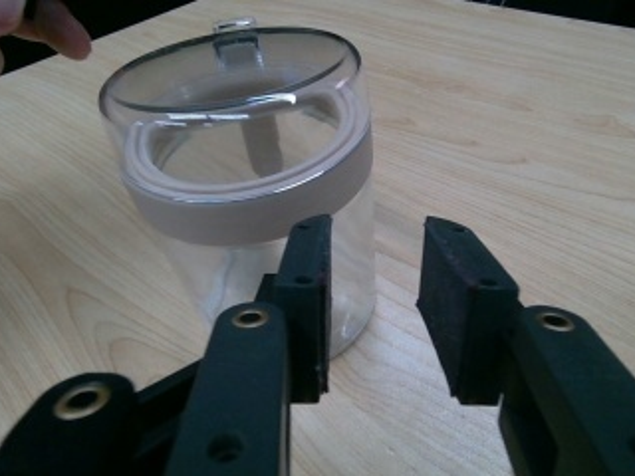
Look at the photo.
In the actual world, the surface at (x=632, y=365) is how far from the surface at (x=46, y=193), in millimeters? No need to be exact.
Around 329 millimeters, point to point.
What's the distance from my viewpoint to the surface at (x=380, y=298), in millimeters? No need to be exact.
195 millimeters from the camera.
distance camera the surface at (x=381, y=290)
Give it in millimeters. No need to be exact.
Around 198 millimeters.
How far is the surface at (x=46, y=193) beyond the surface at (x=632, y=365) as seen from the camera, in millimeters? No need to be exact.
127 millimeters farther.
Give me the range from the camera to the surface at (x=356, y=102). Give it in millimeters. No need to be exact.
I'd say 127 millimeters.
